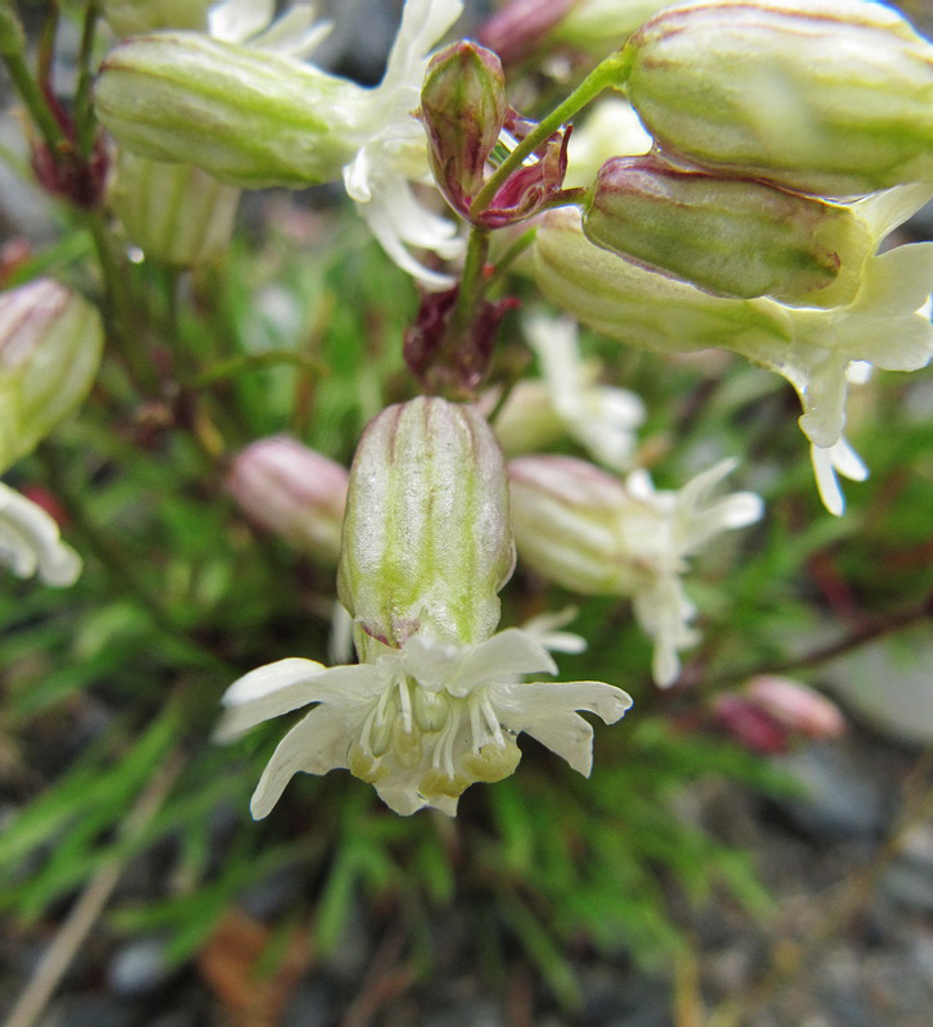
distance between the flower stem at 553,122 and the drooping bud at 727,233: 0.7 centimetres.
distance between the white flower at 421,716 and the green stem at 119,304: 2.5 centimetres.
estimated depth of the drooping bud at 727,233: 4.6 centimetres.
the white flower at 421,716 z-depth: 5.0 centimetres.
